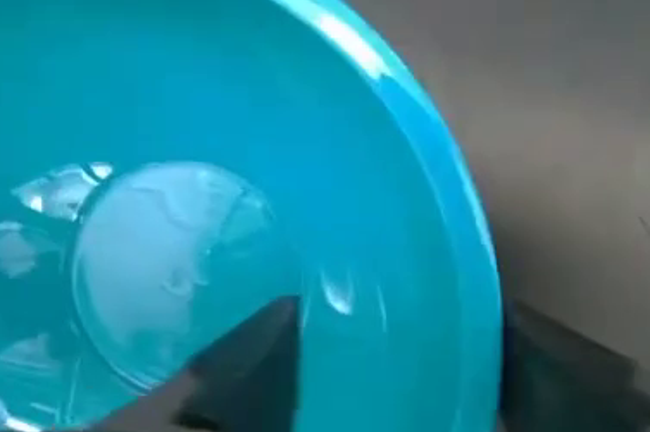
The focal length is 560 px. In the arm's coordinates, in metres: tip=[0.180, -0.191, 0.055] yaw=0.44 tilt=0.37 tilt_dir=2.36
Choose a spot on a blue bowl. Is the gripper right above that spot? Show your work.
Blue bowl: at (118, 145)
Where the gripper would land: (387, 320)
Gap right in the picture ≈ -0.059 m
Gap up in the picture ≈ 0.035 m
Picture right, in the arm's axes = (cos(yaw), sin(yaw)) = (cos(0.44), sin(0.44)) = (0.905, 0.426)
Picture up, in the arm's axes = (-sin(yaw), cos(yaw)) = (-0.426, 0.905)
Move = gap right * picture right + gap up * picture up = -0.059 * (0.905, 0.426) + 0.035 * (-0.426, 0.905) = (-0.068, 0.007) m
Target = tip + move = (0.180, -0.191) + (-0.068, 0.007) = (0.112, -0.184) m
Length of the move = sqrt((-0.068)^2 + 0.007^2) = 0.068 m
Lined up (within 0.02 m)? 0.068 >= 0.02, so no
